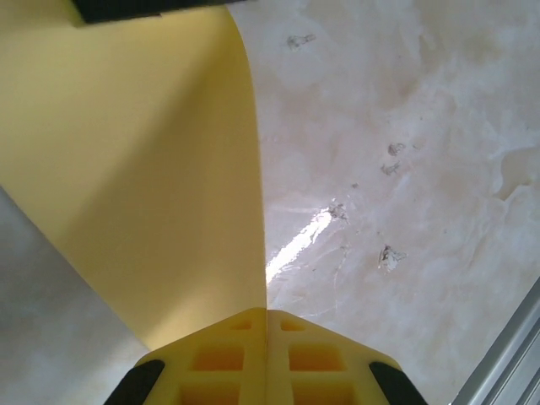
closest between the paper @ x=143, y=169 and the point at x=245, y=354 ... The point at x=245, y=354
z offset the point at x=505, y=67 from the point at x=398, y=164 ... 2.8 cm
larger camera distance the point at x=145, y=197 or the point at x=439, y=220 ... The point at x=439, y=220
